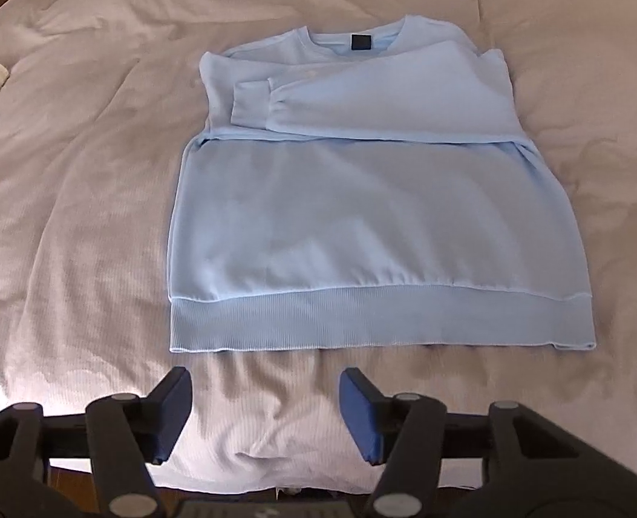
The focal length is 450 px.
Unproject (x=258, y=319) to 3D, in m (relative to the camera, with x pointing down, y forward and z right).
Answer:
(0.054, 0.403, -0.054)

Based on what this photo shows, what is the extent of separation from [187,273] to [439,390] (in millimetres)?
259

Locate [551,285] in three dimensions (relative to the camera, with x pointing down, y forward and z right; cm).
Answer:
(2.5, 41.2, 23.6)

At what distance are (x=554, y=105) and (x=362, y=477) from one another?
1.831ft

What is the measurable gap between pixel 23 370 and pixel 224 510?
432mm

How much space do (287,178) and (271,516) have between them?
1.491ft

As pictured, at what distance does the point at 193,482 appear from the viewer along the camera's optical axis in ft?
1.340

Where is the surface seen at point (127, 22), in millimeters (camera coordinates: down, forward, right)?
(-443, 699, -341)

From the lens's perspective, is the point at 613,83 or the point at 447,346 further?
the point at 613,83

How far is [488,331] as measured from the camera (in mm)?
394

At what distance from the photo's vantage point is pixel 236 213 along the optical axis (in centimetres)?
46.0

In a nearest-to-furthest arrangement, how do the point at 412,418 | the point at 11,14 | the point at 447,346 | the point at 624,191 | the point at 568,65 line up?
1. the point at 412,418
2. the point at 447,346
3. the point at 624,191
4. the point at 568,65
5. the point at 11,14

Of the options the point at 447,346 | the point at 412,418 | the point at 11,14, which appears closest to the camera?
the point at 412,418

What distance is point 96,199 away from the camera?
0.483 m

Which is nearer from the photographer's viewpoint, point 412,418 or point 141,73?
point 412,418

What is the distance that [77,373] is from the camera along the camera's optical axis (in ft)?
1.226

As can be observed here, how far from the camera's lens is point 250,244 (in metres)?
0.438

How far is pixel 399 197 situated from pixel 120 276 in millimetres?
299

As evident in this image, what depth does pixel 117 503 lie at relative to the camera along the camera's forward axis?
57mm

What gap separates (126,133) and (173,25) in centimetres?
29.2

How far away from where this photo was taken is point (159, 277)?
1.403 ft

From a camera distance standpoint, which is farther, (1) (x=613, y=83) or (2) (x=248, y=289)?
(1) (x=613, y=83)

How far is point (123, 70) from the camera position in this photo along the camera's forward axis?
0.644 meters
